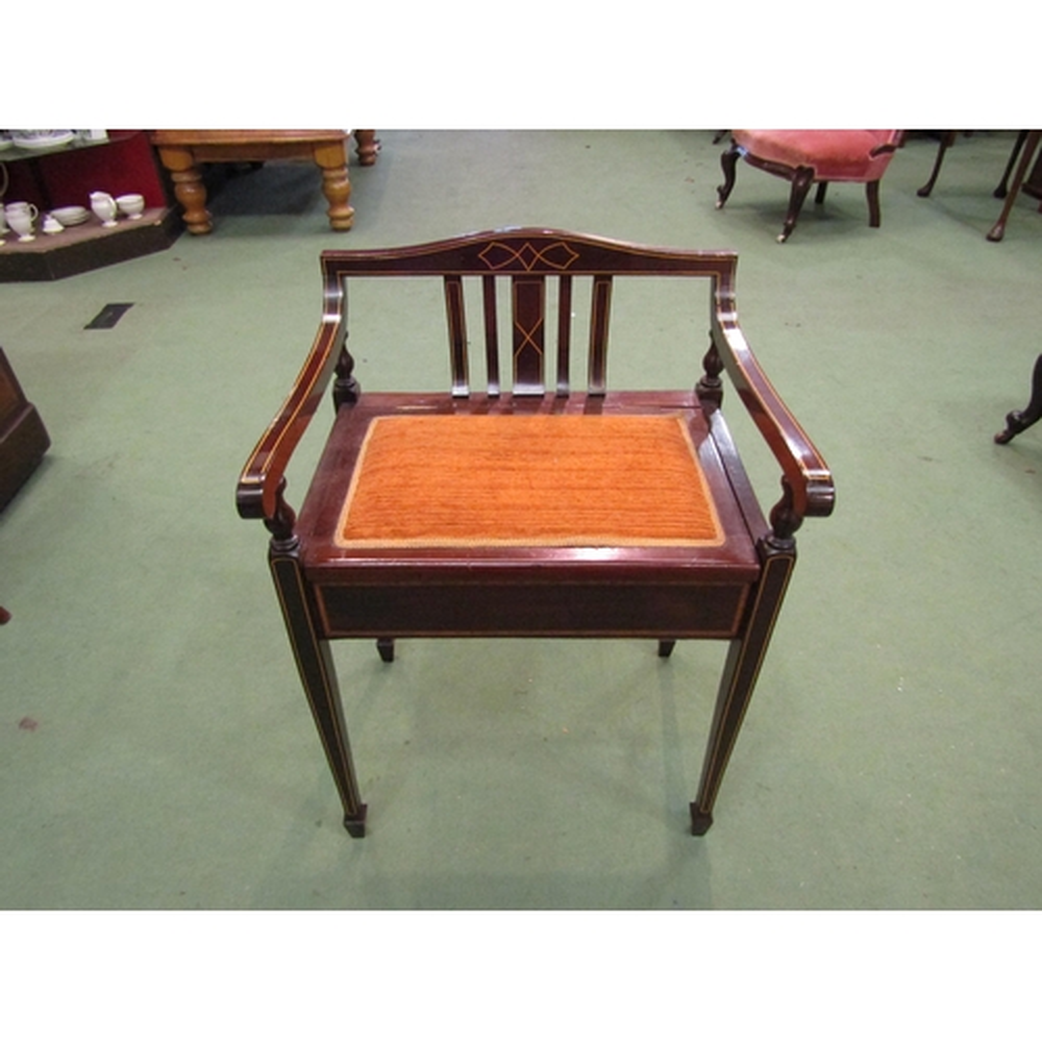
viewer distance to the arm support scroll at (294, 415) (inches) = 41.3
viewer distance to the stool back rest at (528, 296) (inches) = 49.1
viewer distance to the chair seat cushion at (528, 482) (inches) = 44.0
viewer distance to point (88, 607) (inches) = 63.7
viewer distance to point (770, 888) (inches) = 49.0
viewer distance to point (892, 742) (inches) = 55.4
